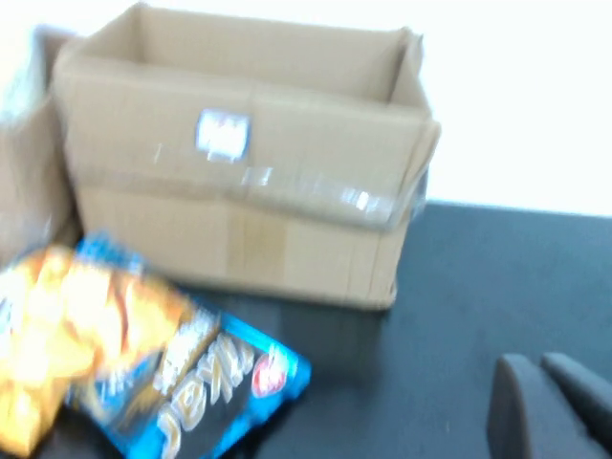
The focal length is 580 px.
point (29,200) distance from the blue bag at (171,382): 20 cm.
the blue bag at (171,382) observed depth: 39 cm.
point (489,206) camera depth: 70 cm.
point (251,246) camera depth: 50 cm.
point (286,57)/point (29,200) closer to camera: Point (29,200).
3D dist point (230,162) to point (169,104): 6 cm.
